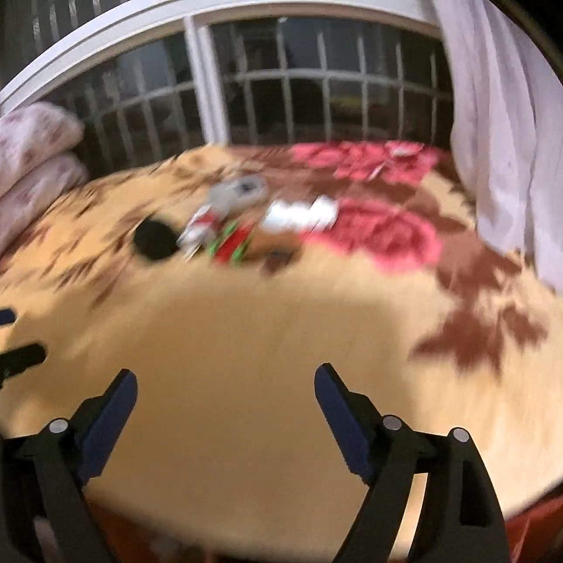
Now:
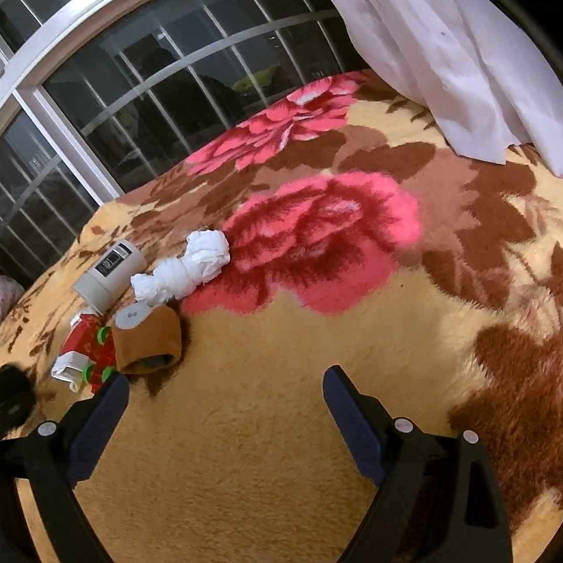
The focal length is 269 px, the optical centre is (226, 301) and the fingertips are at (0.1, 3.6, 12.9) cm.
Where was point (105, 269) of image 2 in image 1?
[238, 192]
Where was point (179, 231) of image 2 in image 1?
[287, 192]
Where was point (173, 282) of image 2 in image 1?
[299, 221]
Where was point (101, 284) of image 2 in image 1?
[235, 200]
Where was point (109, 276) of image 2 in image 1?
[241, 198]
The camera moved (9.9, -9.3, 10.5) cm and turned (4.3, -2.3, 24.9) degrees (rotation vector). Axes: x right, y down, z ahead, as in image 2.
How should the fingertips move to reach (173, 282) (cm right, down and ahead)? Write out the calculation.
In image 1: (299, 221)
Lens distortion: small
Corrected for the turn = (299, 221) rotated by (-4.3, 2.3, -24.9) degrees = (273, 216)
Shift in x = 273 - 173 = 100 px
Pixels from centre = 273 - 226 = 47 px
Depth = (focal length * move right - pixels from centre * move ahead) / shift = (269 * 9.9 - 47 * 10.5) / 100 = (2663.1 - 493.5) / 100 = 2169.6 / 100 = 21.7 cm
Right of the camera = (x - centre x) * depth / focal length = (173 - 226) * 21.7 / 269 = -4.3 cm
Down from the camera = (y - centre y) * depth / focal length = (282 - 301) * 21.7 / 269 = -1.5 cm
From the fingertips = (right, down, depth) - fingertips = (-4.3, -1.5, 21.7) - (0.1, 3.6, 12.9) = (-4.4, -5.1, 8.8) cm
Between the fingers? no
